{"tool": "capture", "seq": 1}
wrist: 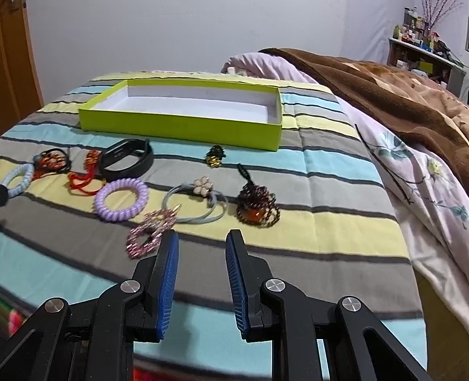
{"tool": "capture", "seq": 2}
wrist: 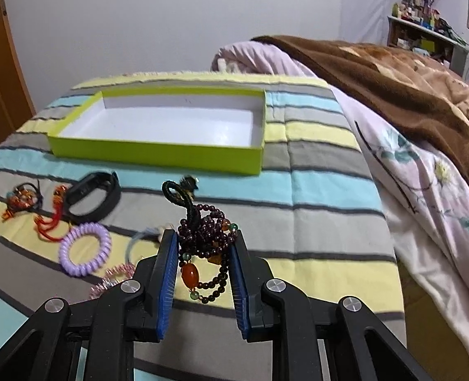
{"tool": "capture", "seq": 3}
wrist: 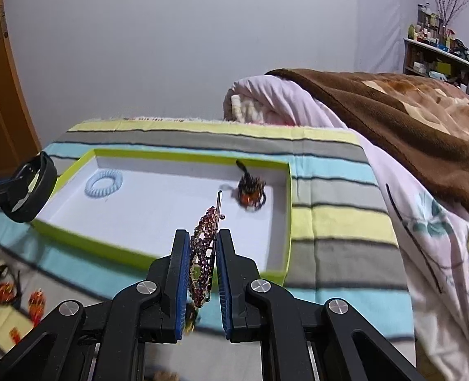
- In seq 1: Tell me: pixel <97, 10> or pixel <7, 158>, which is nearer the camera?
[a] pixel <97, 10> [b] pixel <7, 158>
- b
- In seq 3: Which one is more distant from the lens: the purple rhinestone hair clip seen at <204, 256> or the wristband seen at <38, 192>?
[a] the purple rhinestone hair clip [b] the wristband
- b
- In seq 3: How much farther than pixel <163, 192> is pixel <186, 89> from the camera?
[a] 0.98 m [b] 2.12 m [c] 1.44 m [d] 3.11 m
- a
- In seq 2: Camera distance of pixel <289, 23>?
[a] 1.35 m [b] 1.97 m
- a
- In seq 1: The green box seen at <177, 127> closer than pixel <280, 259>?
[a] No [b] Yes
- a
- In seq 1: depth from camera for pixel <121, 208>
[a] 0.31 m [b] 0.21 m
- b
